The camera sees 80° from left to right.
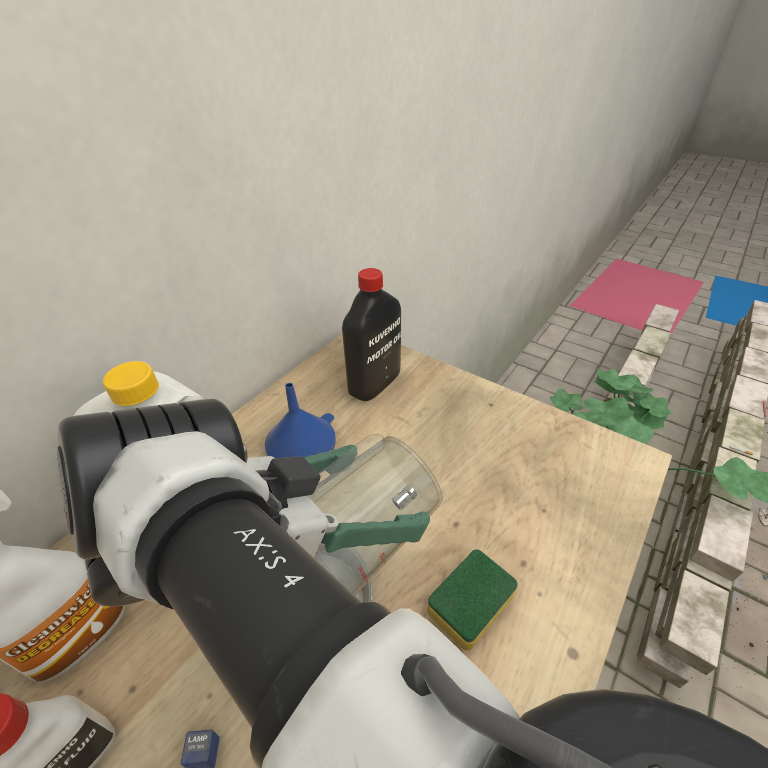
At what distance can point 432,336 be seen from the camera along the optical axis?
1.398 m

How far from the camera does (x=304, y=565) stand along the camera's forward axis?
0.590 feet

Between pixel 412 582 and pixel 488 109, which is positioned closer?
pixel 412 582

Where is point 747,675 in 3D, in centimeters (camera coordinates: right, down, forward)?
(101.1, 81.0, 127.3)

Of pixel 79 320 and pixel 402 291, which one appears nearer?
pixel 79 320

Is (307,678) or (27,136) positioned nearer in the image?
(307,678)

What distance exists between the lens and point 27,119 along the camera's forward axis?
17.25 inches

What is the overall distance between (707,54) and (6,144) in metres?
5.112

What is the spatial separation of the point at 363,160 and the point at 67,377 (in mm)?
607

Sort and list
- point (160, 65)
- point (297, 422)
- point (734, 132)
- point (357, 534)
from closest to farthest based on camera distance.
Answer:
1. point (357, 534)
2. point (160, 65)
3. point (297, 422)
4. point (734, 132)

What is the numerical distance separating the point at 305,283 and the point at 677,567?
1.352m

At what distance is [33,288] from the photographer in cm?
49.5

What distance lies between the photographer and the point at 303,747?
0.395ft

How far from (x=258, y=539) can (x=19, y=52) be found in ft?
1.684

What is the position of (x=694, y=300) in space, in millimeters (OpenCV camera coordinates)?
(1869, -503, 2757)

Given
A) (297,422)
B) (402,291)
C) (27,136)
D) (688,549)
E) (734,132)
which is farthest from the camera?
(734,132)

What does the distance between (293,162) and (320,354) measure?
36.0 cm

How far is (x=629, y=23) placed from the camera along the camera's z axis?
1.808 meters

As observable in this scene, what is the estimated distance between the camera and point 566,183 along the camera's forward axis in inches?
75.86

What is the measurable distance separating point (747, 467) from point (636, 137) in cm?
222.7

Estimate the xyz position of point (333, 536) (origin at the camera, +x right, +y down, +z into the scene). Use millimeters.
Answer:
(-43, 131, 393)

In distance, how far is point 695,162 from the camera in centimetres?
481.7

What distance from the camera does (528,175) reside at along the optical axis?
1542 mm
